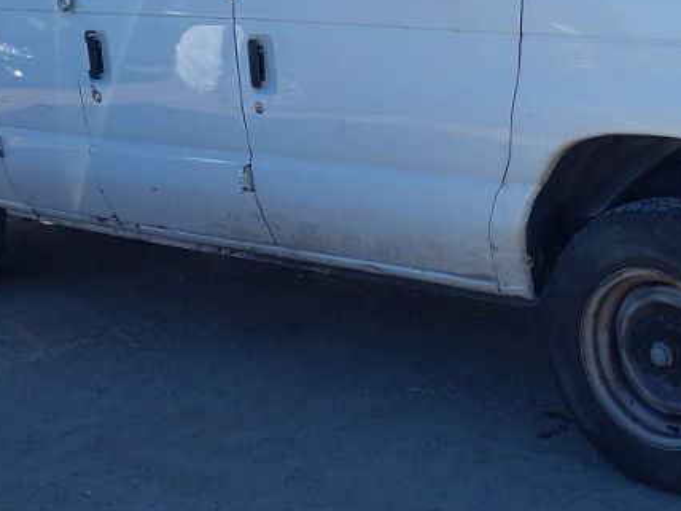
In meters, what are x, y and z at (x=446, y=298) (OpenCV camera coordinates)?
(0.47, 0.19, 6.20)

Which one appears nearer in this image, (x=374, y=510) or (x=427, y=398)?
(x=374, y=510)

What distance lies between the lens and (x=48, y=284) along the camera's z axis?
7.06 metres

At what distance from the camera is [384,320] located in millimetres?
5972

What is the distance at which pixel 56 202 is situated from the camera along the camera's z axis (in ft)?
19.9

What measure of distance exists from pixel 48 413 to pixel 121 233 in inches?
34.2

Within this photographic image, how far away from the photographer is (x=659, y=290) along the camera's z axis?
4.00m

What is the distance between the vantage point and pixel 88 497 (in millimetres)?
4548

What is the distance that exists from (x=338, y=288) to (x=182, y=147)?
4.60ft

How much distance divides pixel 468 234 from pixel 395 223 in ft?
1.01

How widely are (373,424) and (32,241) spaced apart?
3489mm

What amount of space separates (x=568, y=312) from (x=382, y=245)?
0.80 meters

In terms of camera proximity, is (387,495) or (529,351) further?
(529,351)

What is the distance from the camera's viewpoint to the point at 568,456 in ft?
14.7

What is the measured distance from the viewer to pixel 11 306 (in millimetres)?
6730

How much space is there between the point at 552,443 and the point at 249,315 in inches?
77.7

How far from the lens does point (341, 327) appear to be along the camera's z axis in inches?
235

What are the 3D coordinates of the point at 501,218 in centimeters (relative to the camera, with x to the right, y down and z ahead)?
(49, -11, 426)

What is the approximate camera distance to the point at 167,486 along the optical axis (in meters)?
4.58

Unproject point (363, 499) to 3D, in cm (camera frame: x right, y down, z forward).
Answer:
(8, 73, 434)
